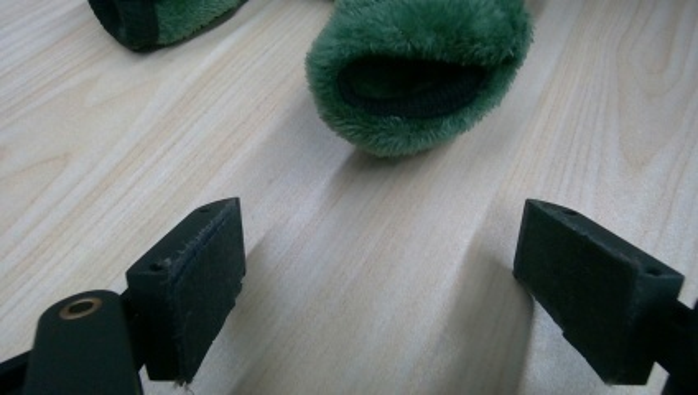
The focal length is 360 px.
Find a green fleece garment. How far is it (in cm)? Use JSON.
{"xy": [414, 73], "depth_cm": 9.9}
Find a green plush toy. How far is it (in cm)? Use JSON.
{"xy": [148, 23], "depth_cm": 13.3}
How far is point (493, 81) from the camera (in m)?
0.094
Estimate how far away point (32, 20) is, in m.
0.155
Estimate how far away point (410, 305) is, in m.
0.097
